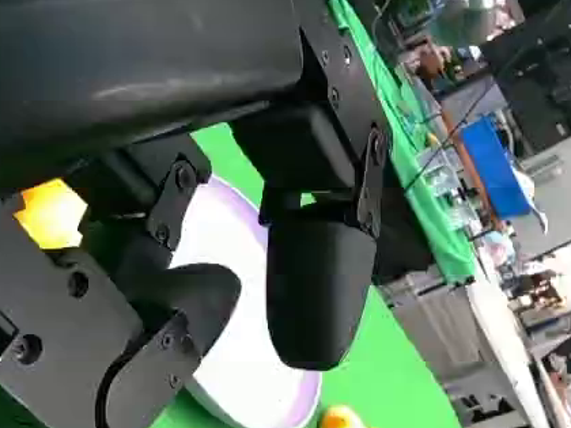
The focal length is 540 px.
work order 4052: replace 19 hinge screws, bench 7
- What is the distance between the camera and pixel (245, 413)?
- 34.8 centimeters
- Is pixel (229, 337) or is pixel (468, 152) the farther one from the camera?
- pixel (468, 152)
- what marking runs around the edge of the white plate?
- a pale purple band
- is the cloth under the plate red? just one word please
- no
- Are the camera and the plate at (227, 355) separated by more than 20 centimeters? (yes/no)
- yes
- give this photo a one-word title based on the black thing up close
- gripper
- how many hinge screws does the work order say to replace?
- 19 hinge screws
